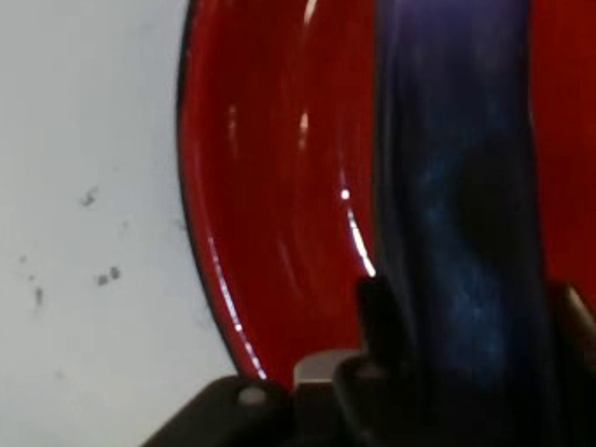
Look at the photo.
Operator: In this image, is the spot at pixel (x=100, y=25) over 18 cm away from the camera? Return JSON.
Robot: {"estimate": true}
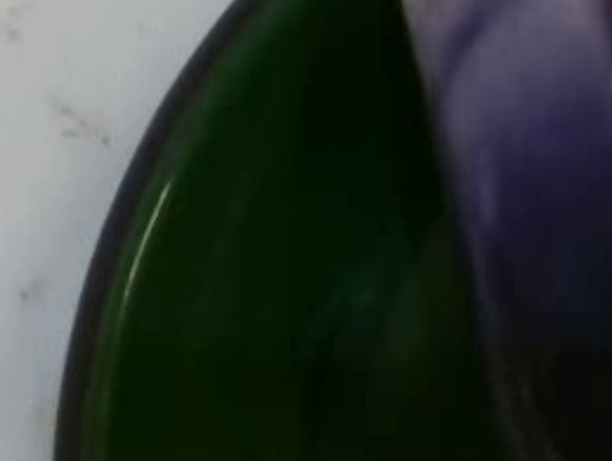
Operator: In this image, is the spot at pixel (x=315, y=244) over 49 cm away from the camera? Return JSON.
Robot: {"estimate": false}
